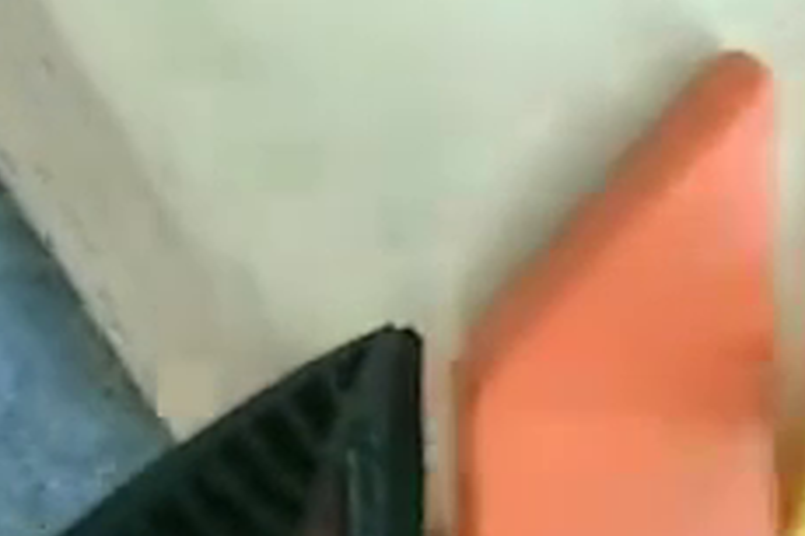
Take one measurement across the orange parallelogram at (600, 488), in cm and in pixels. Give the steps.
Real size ≈ 2.7 cm
Endpoints: (463, 492), (775, 485)
Size in pixels = √((775 − 463)² + (492 − 485)²) = 312 px
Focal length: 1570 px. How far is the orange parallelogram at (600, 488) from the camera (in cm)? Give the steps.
Depth = focal length × real size / size in pixels = 1570 × 2.7 / 312 = 13.6 cm
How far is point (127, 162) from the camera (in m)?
0.128
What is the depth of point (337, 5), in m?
0.126
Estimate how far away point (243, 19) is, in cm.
12.6
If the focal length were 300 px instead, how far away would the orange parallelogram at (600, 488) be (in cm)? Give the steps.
Depth = focal length × real size / size in pixels = 300 × 2.7 / 312 = 2.6 cm
